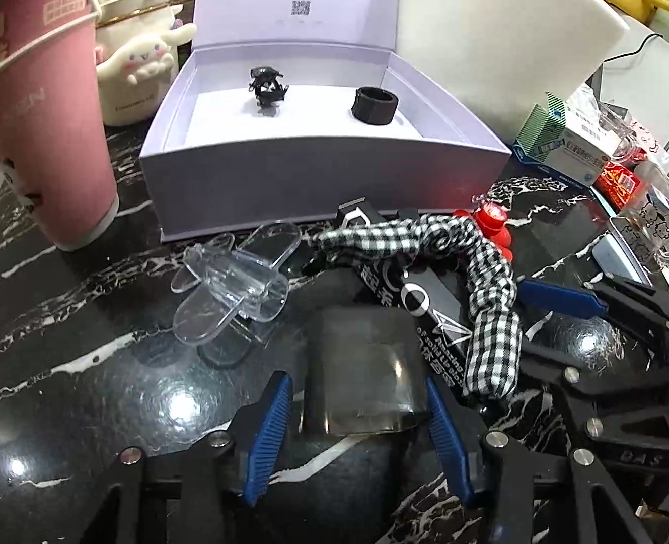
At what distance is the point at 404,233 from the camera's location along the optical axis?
0.121 metres

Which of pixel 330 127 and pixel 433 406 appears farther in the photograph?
pixel 330 127

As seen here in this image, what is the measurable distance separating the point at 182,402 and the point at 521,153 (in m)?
0.394

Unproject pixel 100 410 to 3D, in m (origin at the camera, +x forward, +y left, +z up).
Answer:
(0.102, 0.111, -0.061)

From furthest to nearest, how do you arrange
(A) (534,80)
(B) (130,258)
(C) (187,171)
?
(A) (534,80) > (B) (130,258) > (C) (187,171)

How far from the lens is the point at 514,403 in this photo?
0.435 ft

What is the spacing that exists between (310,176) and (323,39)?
231 millimetres

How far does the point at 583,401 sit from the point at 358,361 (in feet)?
0.311

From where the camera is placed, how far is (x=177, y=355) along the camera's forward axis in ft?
0.415

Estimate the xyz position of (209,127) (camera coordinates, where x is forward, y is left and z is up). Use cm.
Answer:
(23.4, 11.0, 12.7)

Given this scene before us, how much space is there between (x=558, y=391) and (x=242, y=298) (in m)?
0.141

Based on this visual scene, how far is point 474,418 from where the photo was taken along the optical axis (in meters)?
0.079

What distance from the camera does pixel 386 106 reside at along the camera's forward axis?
25.2 centimetres

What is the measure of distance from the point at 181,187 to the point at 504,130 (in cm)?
34.6

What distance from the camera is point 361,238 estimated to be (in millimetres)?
113

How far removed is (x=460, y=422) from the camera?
0.251 ft

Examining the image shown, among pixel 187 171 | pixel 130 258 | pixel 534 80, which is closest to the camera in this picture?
pixel 187 171

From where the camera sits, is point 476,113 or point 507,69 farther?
point 476,113

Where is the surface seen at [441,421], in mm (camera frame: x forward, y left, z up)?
(83, -33, -46)

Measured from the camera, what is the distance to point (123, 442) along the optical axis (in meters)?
0.097

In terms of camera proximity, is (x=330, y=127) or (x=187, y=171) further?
(x=330, y=127)

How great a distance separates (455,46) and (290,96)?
0.605 ft

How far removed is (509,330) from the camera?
105 millimetres
